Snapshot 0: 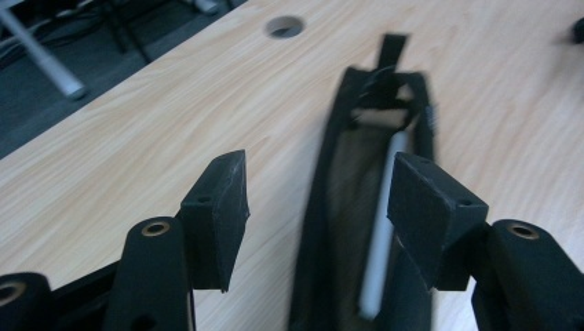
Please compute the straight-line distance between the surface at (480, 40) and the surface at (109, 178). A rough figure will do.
About 0.40m
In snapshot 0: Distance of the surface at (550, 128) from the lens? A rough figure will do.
About 0.26m
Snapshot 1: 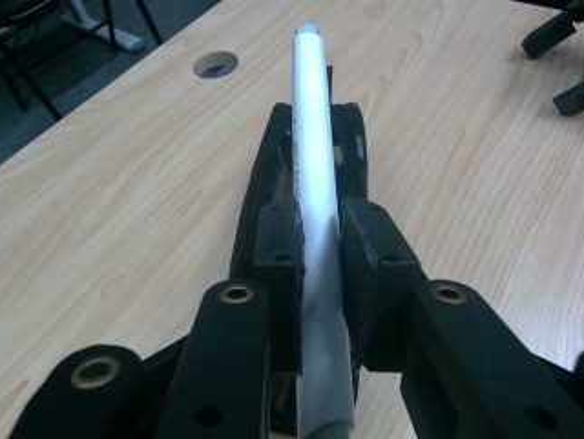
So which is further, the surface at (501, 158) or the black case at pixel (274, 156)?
The surface at (501, 158)
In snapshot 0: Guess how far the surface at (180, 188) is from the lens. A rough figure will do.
About 0.25m
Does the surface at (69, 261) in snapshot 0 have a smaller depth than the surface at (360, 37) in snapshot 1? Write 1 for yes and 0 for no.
1
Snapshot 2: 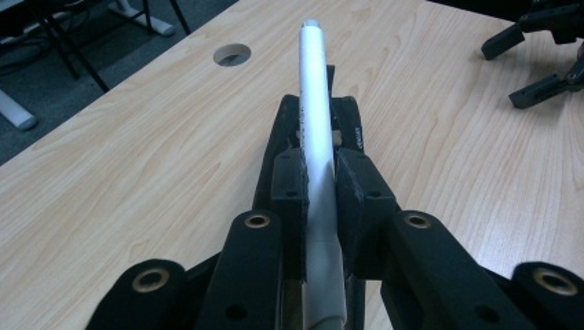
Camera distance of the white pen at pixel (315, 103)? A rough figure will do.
About 0.13m
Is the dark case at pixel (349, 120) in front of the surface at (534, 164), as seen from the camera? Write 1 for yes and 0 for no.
1
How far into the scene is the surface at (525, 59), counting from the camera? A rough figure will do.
About 0.36m
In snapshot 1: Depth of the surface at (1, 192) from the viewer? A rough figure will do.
About 0.34m
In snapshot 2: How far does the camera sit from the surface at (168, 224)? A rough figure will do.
About 0.26m
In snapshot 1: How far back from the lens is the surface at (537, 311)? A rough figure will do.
About 0.25m
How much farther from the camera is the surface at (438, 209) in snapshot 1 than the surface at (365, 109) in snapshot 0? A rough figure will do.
0.04m
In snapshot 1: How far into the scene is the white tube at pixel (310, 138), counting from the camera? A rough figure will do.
About 0.14m
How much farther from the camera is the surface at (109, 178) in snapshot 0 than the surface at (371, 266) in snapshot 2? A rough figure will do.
0.18m
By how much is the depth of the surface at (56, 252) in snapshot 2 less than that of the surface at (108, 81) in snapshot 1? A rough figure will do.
1.22m
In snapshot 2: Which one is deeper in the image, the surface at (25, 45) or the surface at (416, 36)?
The surface at (25, 45)
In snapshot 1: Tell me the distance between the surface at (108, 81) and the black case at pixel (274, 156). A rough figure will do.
About 1.48m
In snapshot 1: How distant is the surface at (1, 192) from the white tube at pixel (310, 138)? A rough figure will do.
About 0.33m
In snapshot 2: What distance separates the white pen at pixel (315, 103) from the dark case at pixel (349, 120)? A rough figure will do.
About 0.10m
